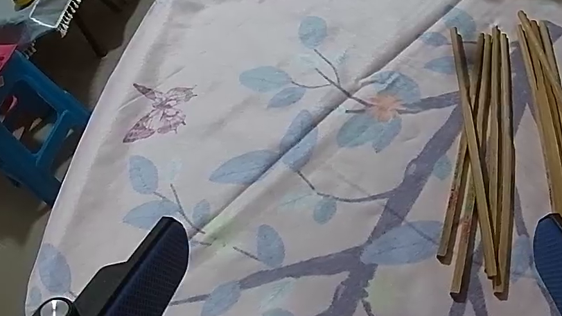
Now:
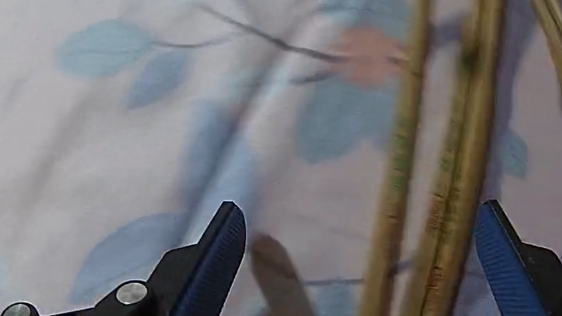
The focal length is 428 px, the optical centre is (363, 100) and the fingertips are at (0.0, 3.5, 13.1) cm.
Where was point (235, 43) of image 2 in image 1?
[326, 89]
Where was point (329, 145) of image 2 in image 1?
[352, 141]
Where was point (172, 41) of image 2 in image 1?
[298, 83]
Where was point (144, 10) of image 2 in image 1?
[289, 65]
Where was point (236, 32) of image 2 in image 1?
[328, 84]
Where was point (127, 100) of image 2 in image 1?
[268, 103]
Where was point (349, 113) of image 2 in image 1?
[366, 129]
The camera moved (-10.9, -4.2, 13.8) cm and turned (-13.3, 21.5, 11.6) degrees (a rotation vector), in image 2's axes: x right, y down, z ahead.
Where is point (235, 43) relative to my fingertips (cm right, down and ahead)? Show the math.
Match in image 1: (326, 89)
Lens distortion: small
With the camera's turn undone = (326, 89) rotated by (13.3, -21.5, -11.6) degrees = (133, 6)
Shift in x = 133 - 235 = -102 px
Pixels from centre = 133 - 363 = -230 px
Depth = (focal length * move right - pixels from centre * move ahead) / shift = (428 * (-10.9) - (-230) * 13.8) / (-102) = (-4665.2 - (-3174)) / (-102) = -1491.2 / (-102) = 14.6 cm
Right of the camera = (x - centre x) * depth / focal length = (235 - 363) * 14.6 / 428 = -4.4 cm
Down from the camera = (y - centre y) * depth / focal length = (43 - 100) * 14.6 / 428 = -1.9 cm
From the fingertips = (right, down, depth) - fingertips = (-4.4, -1.9, 14.6) - (0.0, 3.5, 13.1) = (-4.4, -5.4, 1.5) cm
Would closing now pinch that exact spot? no
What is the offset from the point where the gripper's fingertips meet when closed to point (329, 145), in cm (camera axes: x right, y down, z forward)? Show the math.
Match in image 1: (352, 141)
Lens distortion: small
With the camera's turn undone = (352, 141) rotated by (13.3, -21.5, -11.6) degrees = (181, 59)
Shift in x = 181 - 329 = -148 px
Pixels from centre = 181 - 363 = -182 px
Depth = (focal length * move right - pixels from centre * move ahead) / shift = (428 * (-10.9) - (-182) * 13.8) / (-148) = (-4665.2 - (-2511.6)) / (-148) = -2153.6 / (-148) = 14.6 cm
Right of the camera = (x - centre x) * depth / focal length = (329 - 363) * 14.6 / 428 = -1.2 cm
Down from the camera = (y - centre y) * depth / focal length = (145 - 100) * 14.6 / 428 = 1.5 cm
From the fingertips = (right, down, depth) - fingertips = (-1.2, 1.5, 14.6) - (0.0, 3.5, 13.1) = (-1.2, -2.0, 1.5) cm
Would closing now pinch that exact spot? no
